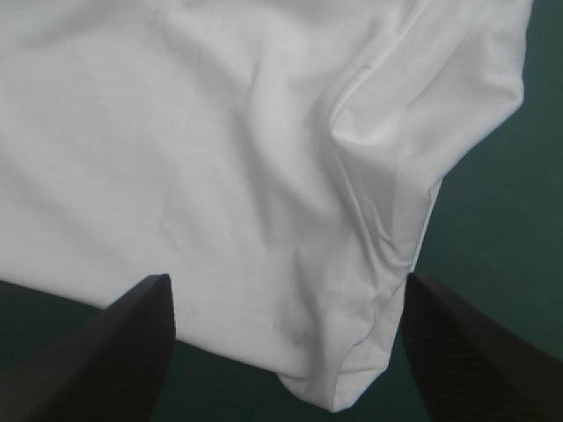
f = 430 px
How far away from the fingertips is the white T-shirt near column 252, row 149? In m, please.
0.145 meters
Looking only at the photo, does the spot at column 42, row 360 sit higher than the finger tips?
no
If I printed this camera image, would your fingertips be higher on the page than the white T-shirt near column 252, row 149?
no
